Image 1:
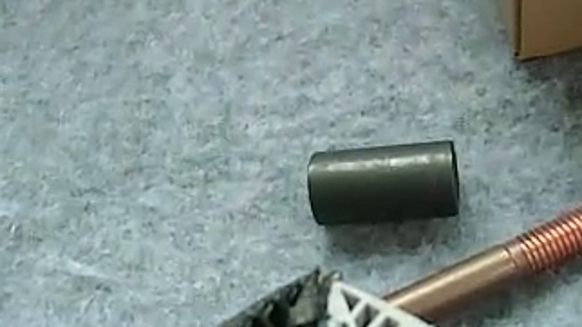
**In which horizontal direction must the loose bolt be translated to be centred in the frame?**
Left.

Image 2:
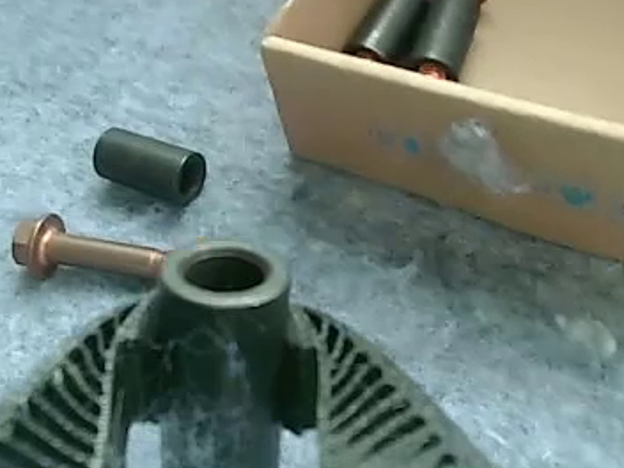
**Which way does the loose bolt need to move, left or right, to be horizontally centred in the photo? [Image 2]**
Right.

